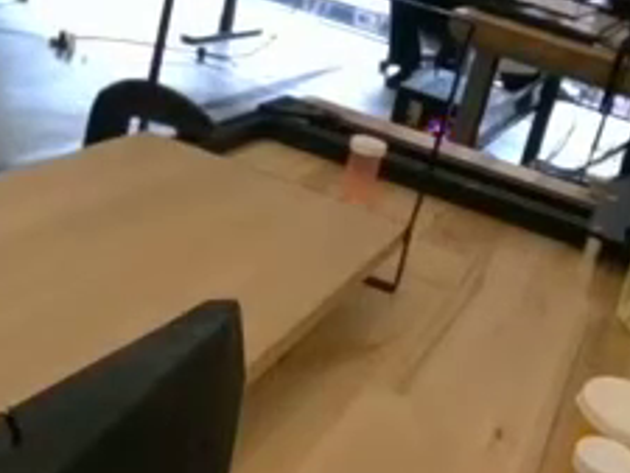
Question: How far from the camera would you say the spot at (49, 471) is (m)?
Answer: It's 0.069 meters away.

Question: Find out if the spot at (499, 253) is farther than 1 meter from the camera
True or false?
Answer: False.

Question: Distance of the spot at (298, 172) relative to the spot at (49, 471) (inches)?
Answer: Best guess: 27.5 inches.

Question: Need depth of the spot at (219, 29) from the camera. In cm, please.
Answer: About 363.7 centimeters from the camera.

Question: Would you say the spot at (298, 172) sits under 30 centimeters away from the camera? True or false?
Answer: False.

